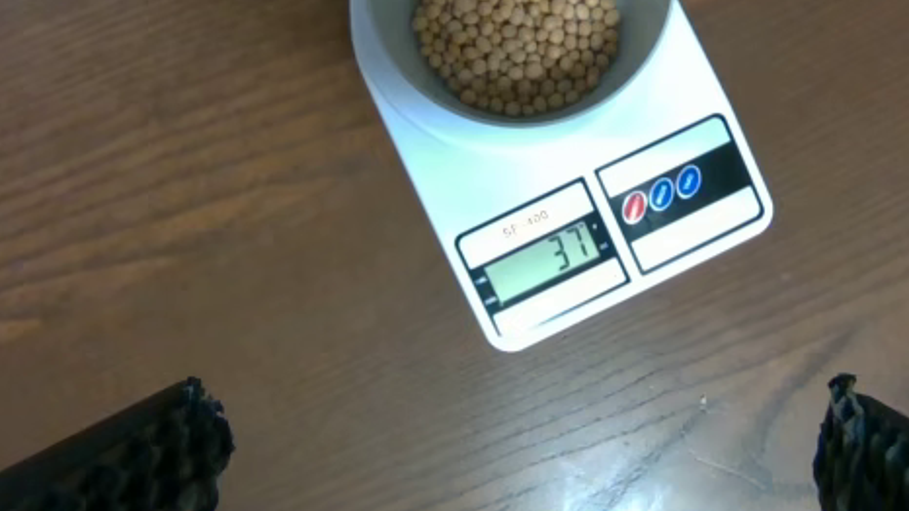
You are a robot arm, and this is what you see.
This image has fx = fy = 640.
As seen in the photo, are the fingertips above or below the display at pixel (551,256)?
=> Below
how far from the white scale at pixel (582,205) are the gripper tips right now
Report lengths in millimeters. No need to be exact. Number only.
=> 208
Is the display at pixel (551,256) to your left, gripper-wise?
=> No
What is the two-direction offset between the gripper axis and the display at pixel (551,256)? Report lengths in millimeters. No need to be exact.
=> right 12 / down 81
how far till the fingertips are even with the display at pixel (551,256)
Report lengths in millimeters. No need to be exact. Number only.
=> 187
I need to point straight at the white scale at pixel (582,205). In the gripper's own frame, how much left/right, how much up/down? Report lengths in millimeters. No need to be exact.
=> right 26 / down 60
